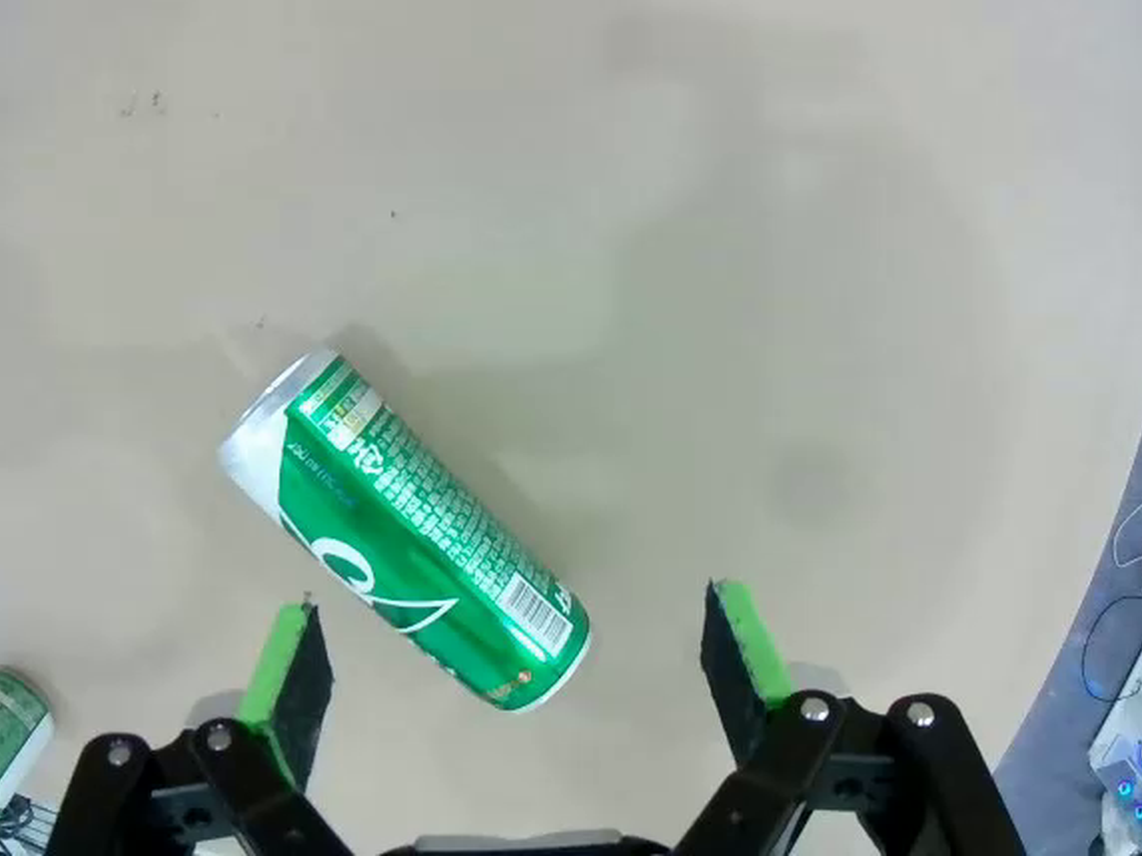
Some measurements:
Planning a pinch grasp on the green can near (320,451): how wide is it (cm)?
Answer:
About 4.8 cm.
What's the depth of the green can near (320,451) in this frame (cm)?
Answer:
About 19.7 cm.
